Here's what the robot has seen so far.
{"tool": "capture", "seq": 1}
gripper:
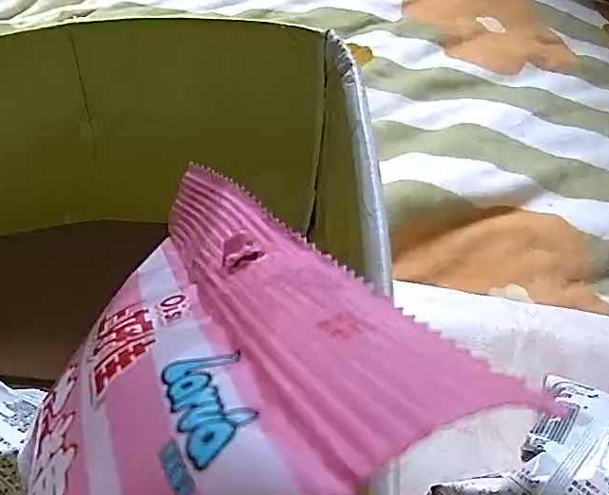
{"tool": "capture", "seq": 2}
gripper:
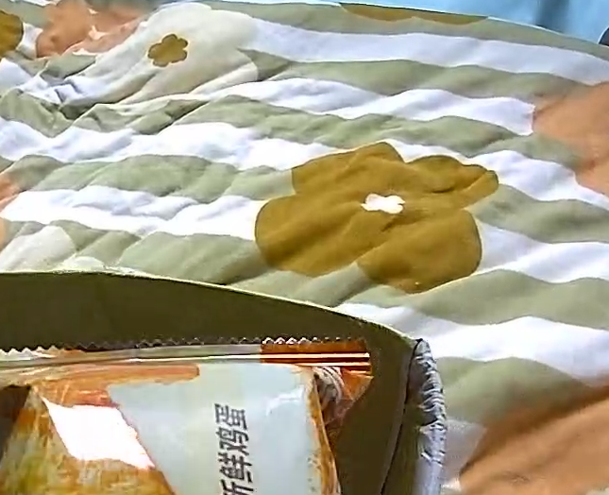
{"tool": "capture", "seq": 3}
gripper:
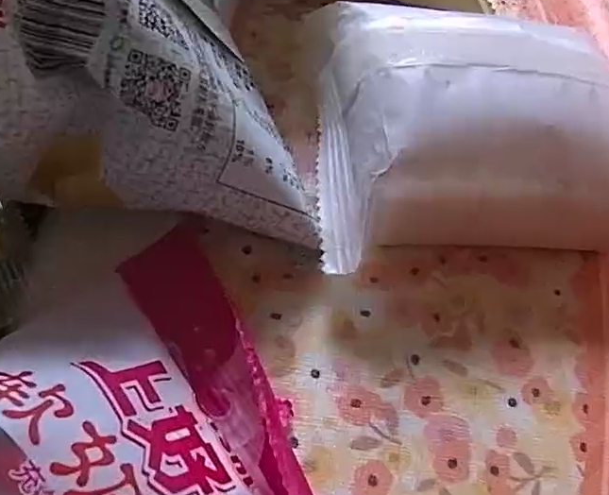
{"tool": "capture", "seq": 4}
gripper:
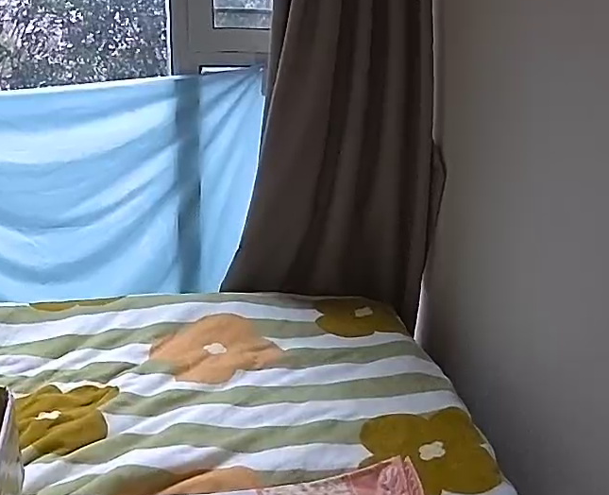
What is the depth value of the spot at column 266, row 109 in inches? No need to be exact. 62
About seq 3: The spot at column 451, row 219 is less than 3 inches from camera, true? no
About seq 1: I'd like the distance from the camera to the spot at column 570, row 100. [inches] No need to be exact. 30
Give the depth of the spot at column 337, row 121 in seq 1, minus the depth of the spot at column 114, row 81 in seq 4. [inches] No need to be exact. -54
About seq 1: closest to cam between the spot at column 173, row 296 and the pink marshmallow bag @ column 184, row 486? pink marshmallow bag @ column 184, row 486
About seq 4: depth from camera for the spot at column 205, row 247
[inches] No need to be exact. 69
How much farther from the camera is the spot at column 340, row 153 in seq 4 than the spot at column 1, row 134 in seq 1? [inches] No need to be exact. 54
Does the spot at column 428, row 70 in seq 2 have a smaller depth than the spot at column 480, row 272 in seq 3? no
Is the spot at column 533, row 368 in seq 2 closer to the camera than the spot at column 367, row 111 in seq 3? no
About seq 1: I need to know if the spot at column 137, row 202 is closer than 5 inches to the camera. no
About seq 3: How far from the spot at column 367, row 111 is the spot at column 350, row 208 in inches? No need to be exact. 1
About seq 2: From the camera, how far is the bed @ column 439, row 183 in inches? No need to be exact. 27
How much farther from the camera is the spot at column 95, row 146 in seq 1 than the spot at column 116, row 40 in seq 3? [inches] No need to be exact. 7
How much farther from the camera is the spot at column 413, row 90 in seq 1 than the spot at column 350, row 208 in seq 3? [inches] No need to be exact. 23
